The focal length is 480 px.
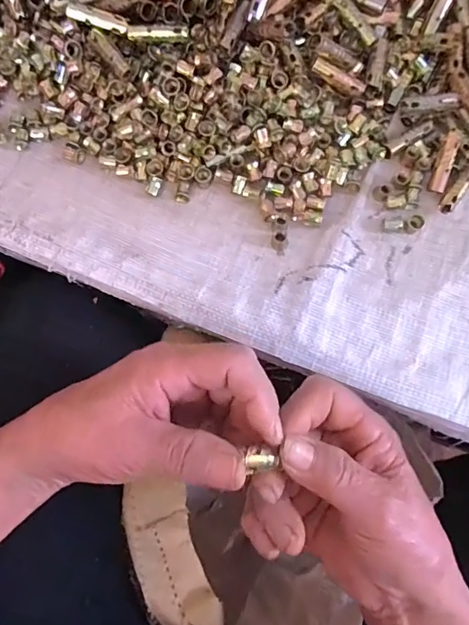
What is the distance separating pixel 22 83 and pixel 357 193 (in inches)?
10.03

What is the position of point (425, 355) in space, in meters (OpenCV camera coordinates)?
(0.125, 0.028, 0.315)

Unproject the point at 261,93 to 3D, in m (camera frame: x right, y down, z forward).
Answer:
(0.019, -0.153, 0.327)

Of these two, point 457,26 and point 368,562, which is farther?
point 457,26

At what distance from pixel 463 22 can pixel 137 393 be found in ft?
1.140

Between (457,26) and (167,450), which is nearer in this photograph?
(167,450)

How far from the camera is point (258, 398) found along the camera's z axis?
0.715 feet

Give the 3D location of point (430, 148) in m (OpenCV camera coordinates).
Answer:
(0.138, -0.116, 0.332)

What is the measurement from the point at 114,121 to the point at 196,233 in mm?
99

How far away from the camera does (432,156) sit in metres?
0.329

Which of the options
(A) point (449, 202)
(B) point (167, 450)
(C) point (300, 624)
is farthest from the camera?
(C) point (300, 624)

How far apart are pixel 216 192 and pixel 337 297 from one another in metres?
0.112

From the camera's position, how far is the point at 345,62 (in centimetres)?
33.3

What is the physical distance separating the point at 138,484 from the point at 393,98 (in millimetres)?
328

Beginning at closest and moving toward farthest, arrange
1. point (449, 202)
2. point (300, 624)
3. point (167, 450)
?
point (167, 450) < point (449, 202) < point (300, 624)

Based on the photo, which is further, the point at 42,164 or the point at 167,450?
the point at 42,164

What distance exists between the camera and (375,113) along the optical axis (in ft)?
1.117

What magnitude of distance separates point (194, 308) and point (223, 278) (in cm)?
2.9

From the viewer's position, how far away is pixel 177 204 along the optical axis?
33.5cm

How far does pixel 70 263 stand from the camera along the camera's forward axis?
320mm

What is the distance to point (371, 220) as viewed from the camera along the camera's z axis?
333mm

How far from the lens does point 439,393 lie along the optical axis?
304mm

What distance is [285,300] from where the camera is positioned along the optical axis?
1.040 feet
